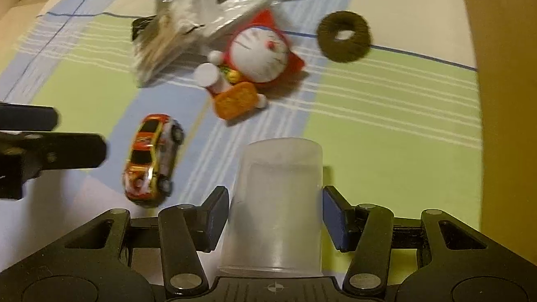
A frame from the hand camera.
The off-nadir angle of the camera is 27 degrees.
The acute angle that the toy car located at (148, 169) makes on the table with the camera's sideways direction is 85 degrees.
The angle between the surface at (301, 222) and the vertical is 69 degrees.
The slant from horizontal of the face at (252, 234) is 10 degrees.
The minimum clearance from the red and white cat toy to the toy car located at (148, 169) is 1.1 inches.
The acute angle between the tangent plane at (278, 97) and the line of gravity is 90 degrees.
